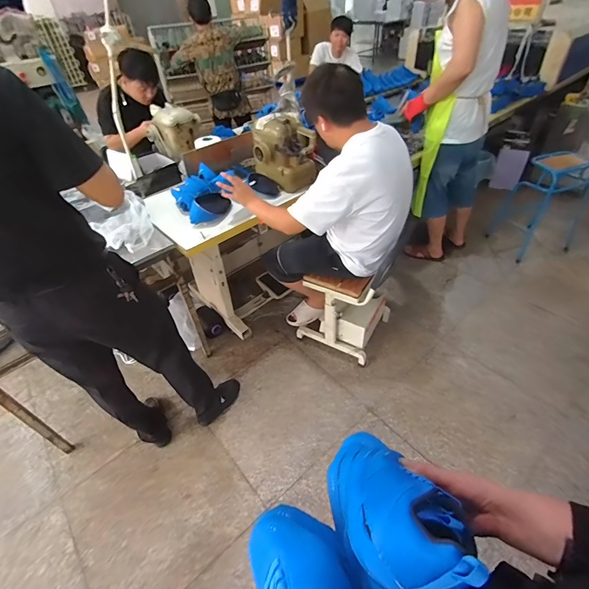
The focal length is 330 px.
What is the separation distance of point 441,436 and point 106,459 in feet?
4.755

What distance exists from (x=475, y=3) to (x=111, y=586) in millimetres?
2727

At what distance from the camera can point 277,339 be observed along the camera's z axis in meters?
1.923

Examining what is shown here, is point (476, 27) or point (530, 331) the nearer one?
point (476, 27)

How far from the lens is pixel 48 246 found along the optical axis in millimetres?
782

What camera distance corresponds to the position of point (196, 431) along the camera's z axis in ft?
5.040

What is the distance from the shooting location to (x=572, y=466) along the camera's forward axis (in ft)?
4.374

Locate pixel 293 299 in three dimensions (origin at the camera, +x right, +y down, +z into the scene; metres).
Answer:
(-0.005, 0.029, 2.099)

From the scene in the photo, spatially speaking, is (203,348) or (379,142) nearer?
(379,142)

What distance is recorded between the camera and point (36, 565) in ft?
3.901

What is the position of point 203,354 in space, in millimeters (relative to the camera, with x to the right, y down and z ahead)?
(-492, 322, 1802)

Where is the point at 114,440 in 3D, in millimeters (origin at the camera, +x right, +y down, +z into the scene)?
(-812, 658, 1504)

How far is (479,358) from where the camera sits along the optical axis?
170.3cm

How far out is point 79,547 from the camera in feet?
4.039

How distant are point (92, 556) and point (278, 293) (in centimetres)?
145.5

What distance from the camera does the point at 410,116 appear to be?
1.912 meters

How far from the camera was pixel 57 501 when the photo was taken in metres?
1.336

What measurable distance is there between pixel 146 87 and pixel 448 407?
2.400 m

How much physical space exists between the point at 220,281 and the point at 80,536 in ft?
3.819

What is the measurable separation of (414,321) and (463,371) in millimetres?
384

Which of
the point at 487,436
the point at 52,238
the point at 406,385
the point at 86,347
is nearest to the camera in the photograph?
the point at 52,238

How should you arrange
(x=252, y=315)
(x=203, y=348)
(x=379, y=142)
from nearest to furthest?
1. (x=379, y=142)
2. (x=203, y=348)
3. (x=252, y=315)
